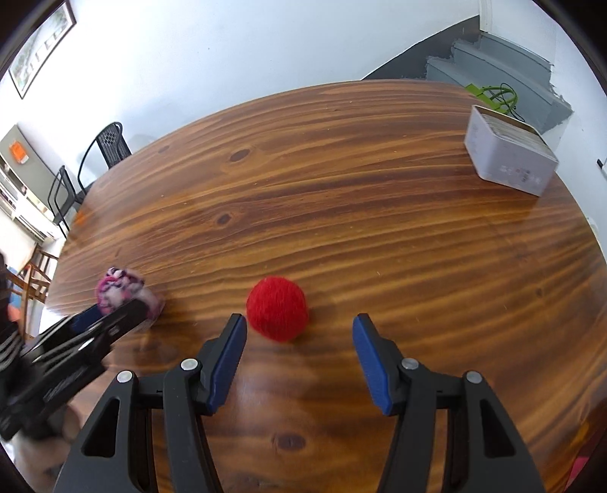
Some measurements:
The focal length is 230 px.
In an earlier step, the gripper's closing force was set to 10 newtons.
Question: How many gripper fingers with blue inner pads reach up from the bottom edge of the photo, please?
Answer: There are two gripper fingers with blue inner pads at the bottom edge.

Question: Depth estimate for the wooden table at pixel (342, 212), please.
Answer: approximately 7.8 in

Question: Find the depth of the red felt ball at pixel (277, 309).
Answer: approximately 5.2 in

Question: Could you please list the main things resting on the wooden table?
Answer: A fuzzy red ball, a pink and white patterned bundle and a pale box are on the table.

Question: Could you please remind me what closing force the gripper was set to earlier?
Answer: The gripper's closing force was set to 10 newtons.

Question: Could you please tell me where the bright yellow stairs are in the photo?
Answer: The stairs at the top right are actually grey, not bright yellow.

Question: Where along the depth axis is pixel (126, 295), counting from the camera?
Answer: approximately 5.5 in

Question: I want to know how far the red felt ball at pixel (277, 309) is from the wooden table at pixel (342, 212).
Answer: approximately 4.3 in

